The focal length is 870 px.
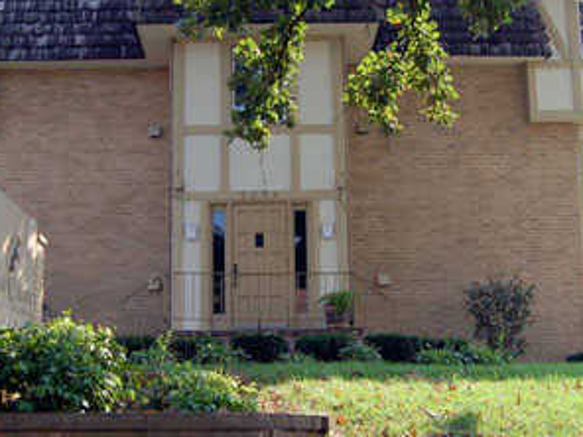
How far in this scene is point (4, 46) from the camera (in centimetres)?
1673

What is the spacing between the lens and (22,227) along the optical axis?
32.6 ft

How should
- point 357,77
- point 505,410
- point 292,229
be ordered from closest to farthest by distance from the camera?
point 505,410, point 357,77, point 292,229

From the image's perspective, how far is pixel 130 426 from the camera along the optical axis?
20.8 feet

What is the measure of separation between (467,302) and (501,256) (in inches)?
51.8

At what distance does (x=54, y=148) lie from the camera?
56.4 ft

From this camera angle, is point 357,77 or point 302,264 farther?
point 302,264

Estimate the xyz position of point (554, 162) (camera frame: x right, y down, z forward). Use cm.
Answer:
(533, -114, 1778)

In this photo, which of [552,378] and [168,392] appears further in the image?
[552,378]

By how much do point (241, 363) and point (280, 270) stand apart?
3.91 meters

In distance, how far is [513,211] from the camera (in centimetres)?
1750

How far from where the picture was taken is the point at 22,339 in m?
6.99

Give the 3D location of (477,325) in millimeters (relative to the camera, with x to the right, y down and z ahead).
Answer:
(3509, 2025, 16538)

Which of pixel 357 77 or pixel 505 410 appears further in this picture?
pixel 357 77

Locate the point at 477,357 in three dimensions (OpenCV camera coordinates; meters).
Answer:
(2.83, 2.12, 13.36)

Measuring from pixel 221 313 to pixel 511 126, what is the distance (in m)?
7.07

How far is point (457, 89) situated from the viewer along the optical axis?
17688 mm

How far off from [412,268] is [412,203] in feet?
4.28

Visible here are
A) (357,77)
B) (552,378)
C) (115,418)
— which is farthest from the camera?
(357,77)

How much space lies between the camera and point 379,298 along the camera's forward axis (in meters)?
17.0

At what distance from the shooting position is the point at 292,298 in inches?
625

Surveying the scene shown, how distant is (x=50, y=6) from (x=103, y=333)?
11.3m

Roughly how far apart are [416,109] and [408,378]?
8.43m
